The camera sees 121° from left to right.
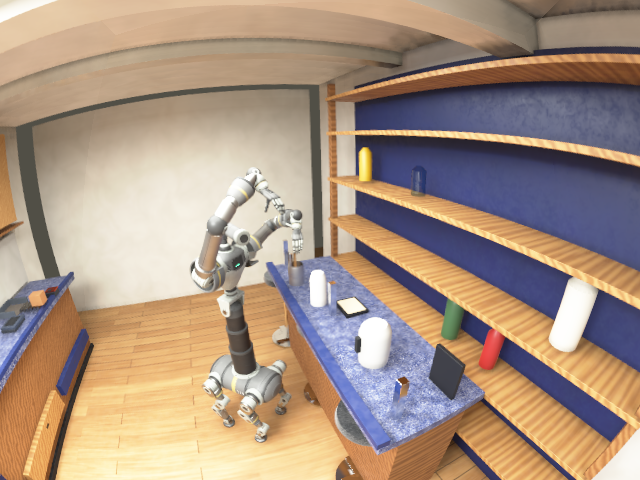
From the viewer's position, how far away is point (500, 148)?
1.252 m

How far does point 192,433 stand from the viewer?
1.897m

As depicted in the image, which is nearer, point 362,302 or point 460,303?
point 460,303

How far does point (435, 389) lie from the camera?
4.057 ft

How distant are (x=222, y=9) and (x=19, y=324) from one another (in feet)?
8.906

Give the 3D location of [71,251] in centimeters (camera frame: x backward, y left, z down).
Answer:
(-315.7, 338.9, 15.7)

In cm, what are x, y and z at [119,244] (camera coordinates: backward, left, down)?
(-342.2, 266.8, 6.0)

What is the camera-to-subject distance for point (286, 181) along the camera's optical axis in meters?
4.045

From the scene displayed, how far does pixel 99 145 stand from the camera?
9.702 ft

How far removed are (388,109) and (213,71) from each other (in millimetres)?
1496

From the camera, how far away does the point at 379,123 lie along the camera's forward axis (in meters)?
2.212

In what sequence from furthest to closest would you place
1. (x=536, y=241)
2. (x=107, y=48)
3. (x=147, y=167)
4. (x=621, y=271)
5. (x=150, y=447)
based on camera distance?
(x=147, y=167)
(x=150, y=447)
(x=107, y=48)
(x=536, y=241)
(x=621, y=271)

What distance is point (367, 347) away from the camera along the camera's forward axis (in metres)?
1.376

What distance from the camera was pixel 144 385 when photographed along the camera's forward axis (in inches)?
91.43

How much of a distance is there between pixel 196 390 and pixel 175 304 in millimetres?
1719

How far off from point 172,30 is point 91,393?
309.0cm

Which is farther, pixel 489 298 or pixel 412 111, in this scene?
pixel 412 111

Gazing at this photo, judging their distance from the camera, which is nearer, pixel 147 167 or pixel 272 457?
pixel 272 457

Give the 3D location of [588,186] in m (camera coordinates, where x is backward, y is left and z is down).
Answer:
(-0.853, -1.063, -0.212)

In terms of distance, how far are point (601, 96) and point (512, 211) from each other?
70.3cm

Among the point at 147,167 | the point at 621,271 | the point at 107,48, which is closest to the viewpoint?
the point at 621,271

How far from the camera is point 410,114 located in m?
1.847

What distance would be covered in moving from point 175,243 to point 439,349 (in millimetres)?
3538
